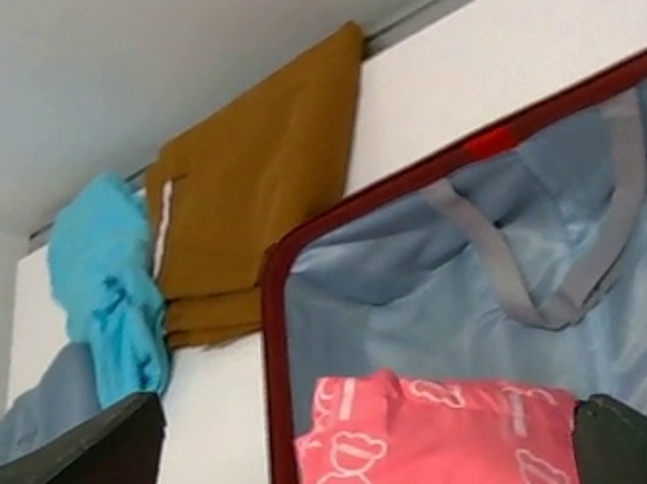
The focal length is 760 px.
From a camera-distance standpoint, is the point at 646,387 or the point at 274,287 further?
the point at 274,287

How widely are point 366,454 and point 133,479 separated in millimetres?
292

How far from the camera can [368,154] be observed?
703 millimetres

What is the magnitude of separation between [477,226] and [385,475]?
0.700ft

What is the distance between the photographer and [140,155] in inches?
39.72

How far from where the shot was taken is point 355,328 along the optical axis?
0.614 meters

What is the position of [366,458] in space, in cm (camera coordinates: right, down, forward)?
(2.4, 11.8, 40.4)

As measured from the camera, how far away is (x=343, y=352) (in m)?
0.599

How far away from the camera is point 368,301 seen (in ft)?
2.028

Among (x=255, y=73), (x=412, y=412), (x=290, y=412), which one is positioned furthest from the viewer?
(x=255, y=73)

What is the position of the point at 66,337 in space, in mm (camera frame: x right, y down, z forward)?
(-328, 124, 983)

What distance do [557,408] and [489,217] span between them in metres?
0.151

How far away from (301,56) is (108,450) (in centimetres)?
66.9

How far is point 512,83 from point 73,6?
437 millimetres

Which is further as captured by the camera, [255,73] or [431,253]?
[255,73]

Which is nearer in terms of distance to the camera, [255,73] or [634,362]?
[634,362]

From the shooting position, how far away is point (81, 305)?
0.907m

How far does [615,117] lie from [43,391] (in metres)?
0.727

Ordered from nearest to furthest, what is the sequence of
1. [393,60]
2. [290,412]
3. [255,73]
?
[290,412] < [393,60] < [255,73]

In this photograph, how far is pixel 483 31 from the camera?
0.650m

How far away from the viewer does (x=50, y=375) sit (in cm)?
89.0

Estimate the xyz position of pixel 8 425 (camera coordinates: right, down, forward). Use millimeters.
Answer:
(-400, 235, 975)

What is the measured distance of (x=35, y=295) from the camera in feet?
3.491
